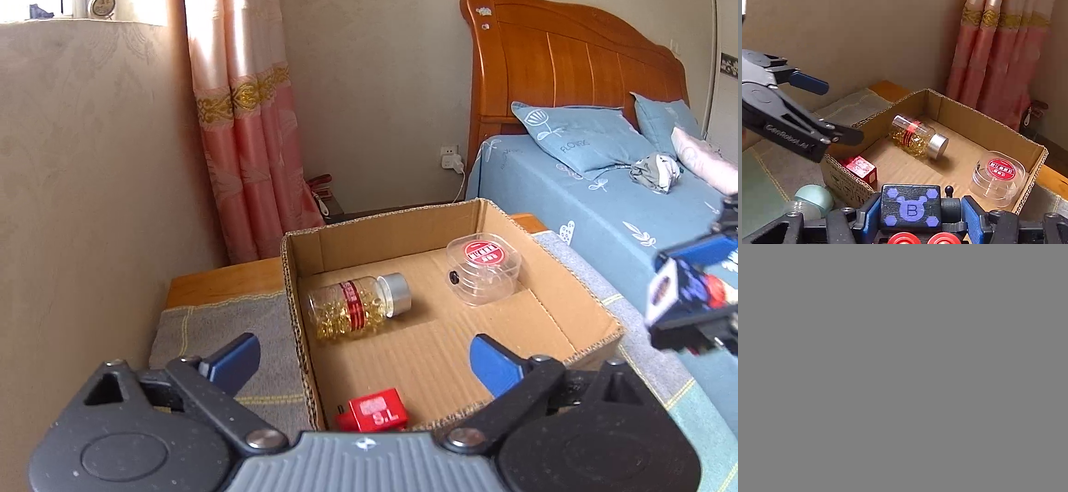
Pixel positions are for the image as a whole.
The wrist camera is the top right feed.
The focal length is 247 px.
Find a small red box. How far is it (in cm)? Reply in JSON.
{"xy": [860, 169], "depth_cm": 33.5}
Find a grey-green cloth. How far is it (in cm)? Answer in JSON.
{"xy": [743, 191], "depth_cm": 31.2}
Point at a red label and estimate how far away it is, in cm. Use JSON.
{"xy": [1000, 176], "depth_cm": 34.2}
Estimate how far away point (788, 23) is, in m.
0.345
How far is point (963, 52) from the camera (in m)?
0.728
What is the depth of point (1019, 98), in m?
1.078
